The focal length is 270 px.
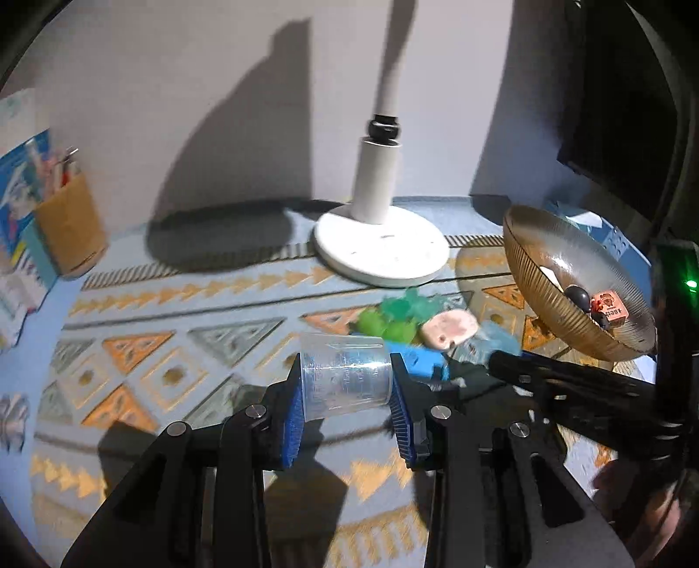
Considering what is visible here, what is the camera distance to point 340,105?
272mm

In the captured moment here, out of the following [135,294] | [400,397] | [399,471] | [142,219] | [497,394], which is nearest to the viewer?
[400,397]

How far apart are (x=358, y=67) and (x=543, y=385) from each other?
356mm

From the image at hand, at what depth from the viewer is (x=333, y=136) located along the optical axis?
30.1 cm

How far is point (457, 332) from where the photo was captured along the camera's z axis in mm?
213

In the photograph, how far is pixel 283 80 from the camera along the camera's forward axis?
23.3 cm

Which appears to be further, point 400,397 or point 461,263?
point 461,263

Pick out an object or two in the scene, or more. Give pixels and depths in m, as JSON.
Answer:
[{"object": "lamp", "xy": [385, 184], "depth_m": 0.281}]

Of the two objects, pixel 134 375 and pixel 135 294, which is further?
pixel 135 294

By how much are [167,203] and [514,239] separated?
16.50 inches

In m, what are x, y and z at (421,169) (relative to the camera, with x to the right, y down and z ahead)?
(0.112, -0.182, 0.361)

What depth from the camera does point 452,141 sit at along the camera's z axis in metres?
0.33

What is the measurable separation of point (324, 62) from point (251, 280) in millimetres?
266

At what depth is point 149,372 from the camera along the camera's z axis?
0.535 feet

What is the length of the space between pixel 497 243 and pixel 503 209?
122 mm

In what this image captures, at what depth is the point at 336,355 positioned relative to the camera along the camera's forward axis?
11.3cm

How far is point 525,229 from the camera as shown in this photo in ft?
1.05

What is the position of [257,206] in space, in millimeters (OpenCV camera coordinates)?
(-121, -116, 339)
